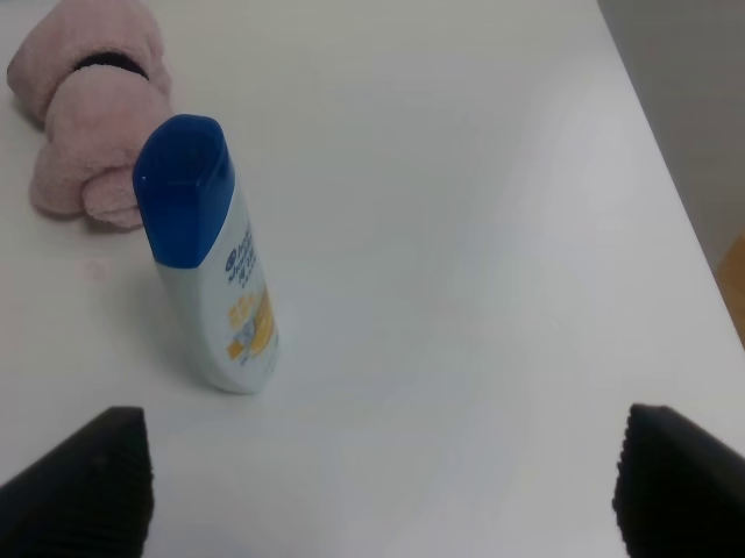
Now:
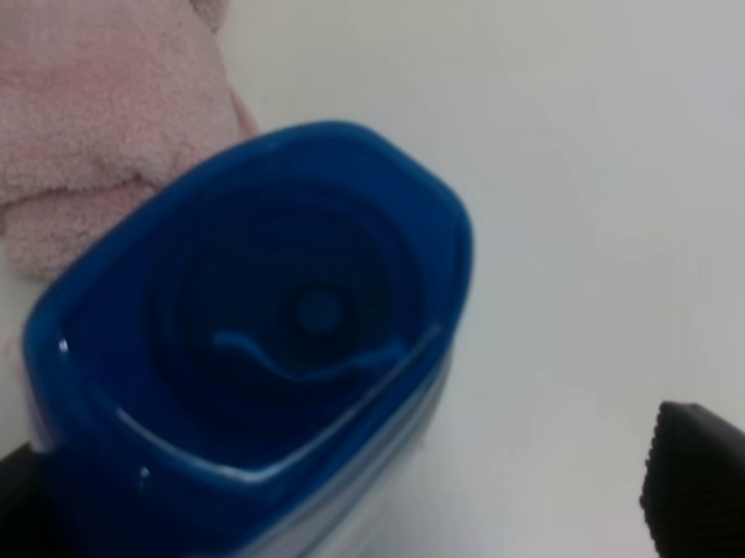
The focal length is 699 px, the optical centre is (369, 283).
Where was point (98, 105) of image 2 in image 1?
[122, 126]
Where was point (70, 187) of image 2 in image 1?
[114, 165]
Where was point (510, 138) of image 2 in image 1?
[337, 128]
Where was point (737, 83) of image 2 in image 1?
[460, 79]
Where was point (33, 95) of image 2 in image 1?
[92, 127]
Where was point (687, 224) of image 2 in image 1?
[434, 152]
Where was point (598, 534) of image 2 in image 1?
[394, 289]
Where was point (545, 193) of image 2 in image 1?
[358, 150]
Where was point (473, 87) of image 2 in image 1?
[315, 106]
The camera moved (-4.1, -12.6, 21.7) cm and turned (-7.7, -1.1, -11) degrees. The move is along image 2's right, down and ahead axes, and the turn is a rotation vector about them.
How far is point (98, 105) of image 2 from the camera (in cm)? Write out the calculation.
Same point in image 1: (122, 126)
Lens distortion: small
Corrected for the turn = (122, 126) rotated by (7.7, 1.1, 11) degrees = (171, -20)
Disparity in y = -20 - 105 = -125 px
Pixels from centre = -20 - 283 = -303 px
Depth = (focal length * move down - pixels from centre * move ahead) / disparity = (699 * (-12.6) - (-303) * 21.7) / (-125) = (-8807.4 - (-6575.1)) / (-125) = -2232.3 / (-125) = 17.9 cm
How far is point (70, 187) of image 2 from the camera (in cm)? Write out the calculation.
Same point in image 1: (114, 165)
Lens distortion: small
Corrected for the turn = (114, 165) rotated by (7.7, 1.1, 11) degrees = (157, 20)
Disparity in y = 20 - 187 = -167 px
Pixels from centre = 20 - 283 = -263 px
Depth = (focal length * move down - pixels from centre * move ahead) / disparity = (699 * (-12.6) - (-263) * 21.7) / (-167) = (-8807.4 - (-5707.1)) / (-167) = -3100.3 / (-167) = 18.6 cm
